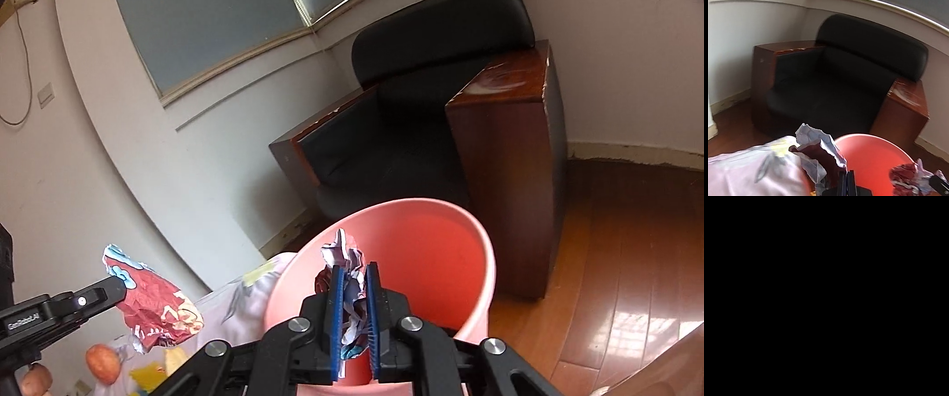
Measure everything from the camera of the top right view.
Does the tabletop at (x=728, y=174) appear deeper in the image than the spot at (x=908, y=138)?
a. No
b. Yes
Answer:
a. No
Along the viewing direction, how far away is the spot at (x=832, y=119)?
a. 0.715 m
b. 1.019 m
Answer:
a. 0.715 m
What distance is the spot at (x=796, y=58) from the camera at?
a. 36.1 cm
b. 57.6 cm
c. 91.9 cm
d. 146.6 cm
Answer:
c. 91.9 cm
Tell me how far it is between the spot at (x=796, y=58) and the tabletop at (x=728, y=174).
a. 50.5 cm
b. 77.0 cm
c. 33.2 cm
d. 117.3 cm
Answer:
b. 77.0 cm
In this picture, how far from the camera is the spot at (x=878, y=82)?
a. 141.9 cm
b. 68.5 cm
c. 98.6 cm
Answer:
c. 98.6 cm
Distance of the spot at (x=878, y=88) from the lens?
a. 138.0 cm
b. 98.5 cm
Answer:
b. 98.5 cm
